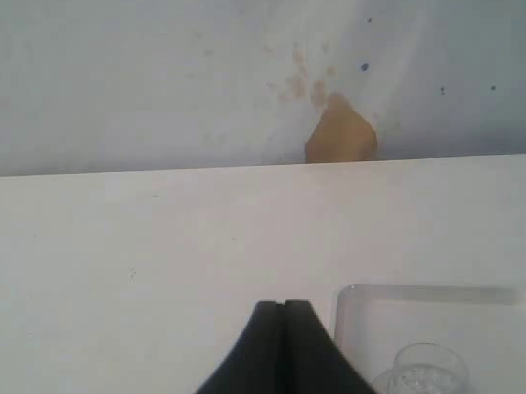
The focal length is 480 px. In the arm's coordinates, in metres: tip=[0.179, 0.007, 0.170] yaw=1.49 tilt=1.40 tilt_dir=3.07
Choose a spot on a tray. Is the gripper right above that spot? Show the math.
Tray: at (433, 297)
Spot straight below the gripper: below the picture
Error right in the picture ≈ 0.123 m
Error up in the picture ≈ 0.237 m
Picture right, in the arm's axes = (cos(yaw), sin(yaw)) = (cos(1.49), sin(1.49)) = (0.081, 0.997)
Picture up, in the arm's axes = (-sin(yaw), cos(yaw)) = (-0.997, 0.081)
Move = error right × picture right + error up × picture up = 0.123 × (0.081, 0.997) + 0.237 × (-0.997, 0.081) = (-0.226, 0.142) m
Goal = tip + move = (0.179, 0.007) + (-0.226, 0.142) = (-0.047, 0.149) m
Distance to move = √((-0.226)² + 0.142²) = 0.267 m
Lined up (within 0.02 m)? 0.267 ≥ 0.02, so no
